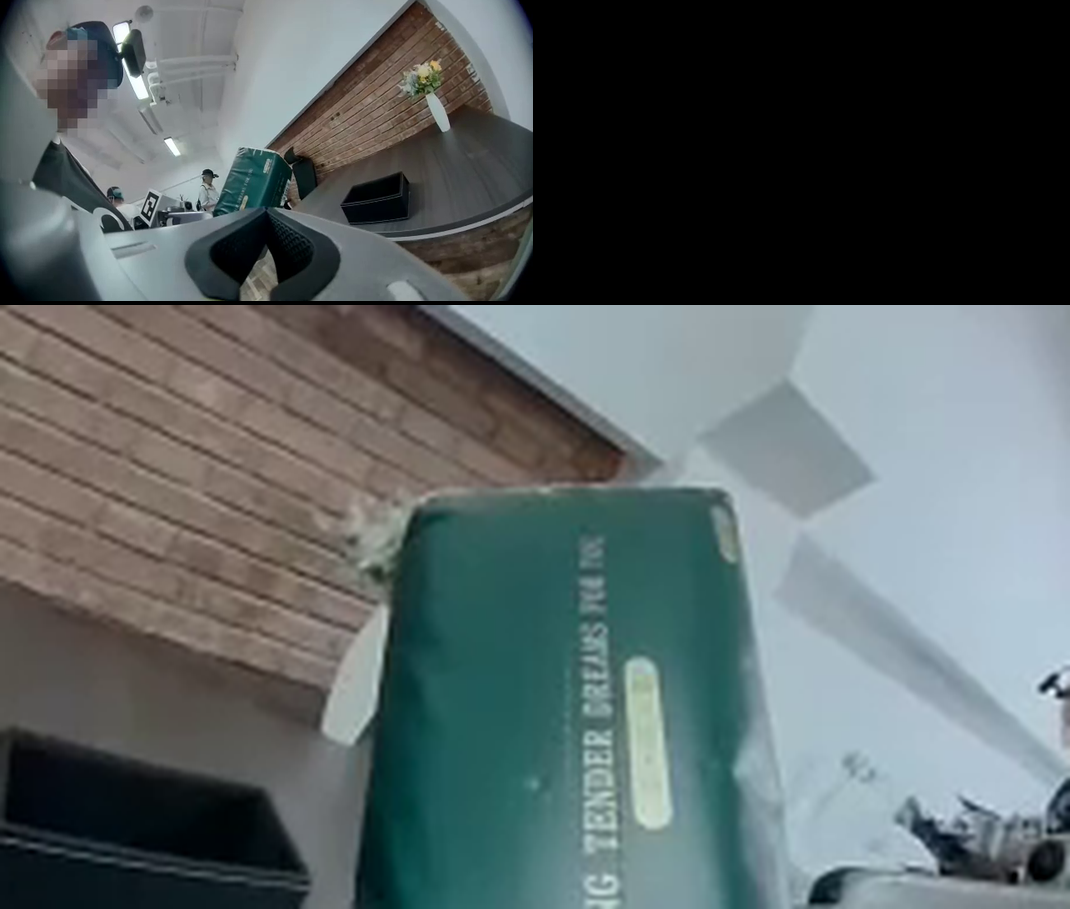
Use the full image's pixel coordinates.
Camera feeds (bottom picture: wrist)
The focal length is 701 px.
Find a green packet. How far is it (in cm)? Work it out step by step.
Location: (576, 837)
Endpoints: (361, 881), (783, 881)
Apparent size = 783 - 361 = 422 px
Physical size ≈ 5.5 cm
Depth = focal length · physical size / apparent size = 701 · 5.5 / 422 = 9.1 cm
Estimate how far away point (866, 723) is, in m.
2.23
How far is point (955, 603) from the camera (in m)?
2.12
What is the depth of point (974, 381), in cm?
191.9
